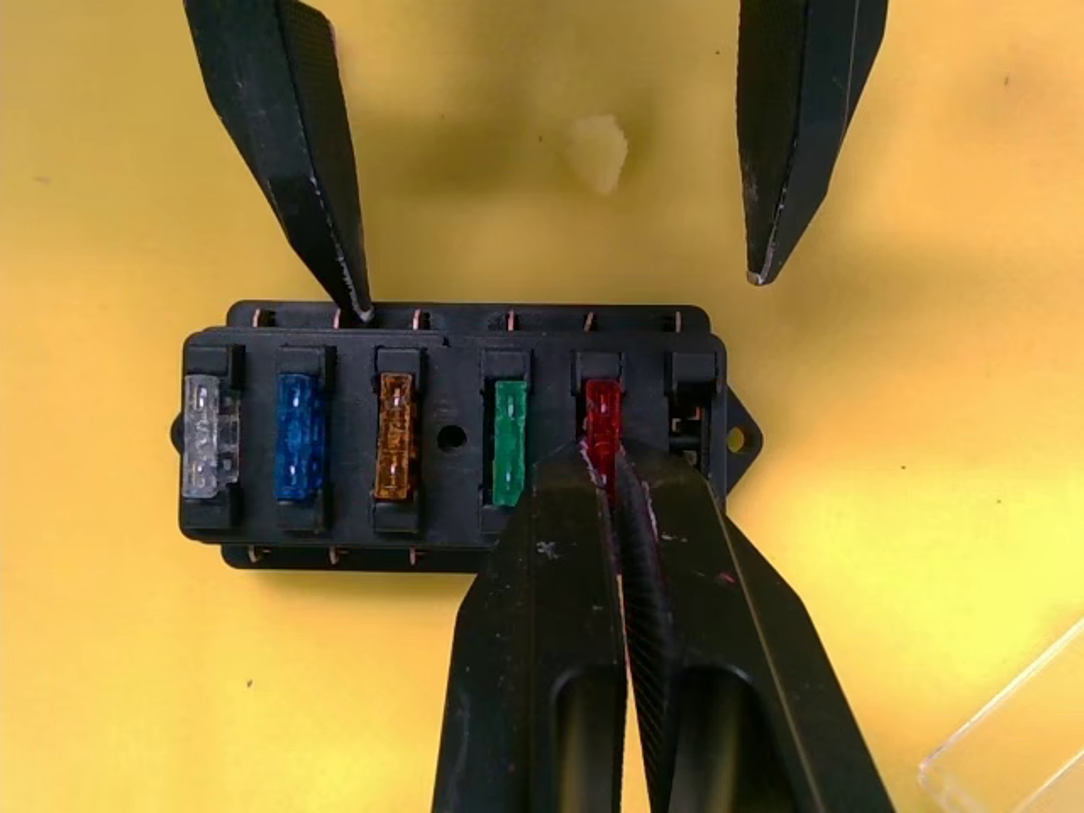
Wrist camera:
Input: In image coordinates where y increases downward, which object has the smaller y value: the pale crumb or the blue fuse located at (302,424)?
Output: the pale crumb
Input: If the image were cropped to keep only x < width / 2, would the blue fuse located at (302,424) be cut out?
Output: no
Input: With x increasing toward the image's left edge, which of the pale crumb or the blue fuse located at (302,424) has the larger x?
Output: the blue fuse
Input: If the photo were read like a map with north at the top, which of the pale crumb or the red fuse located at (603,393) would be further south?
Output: the red fuse
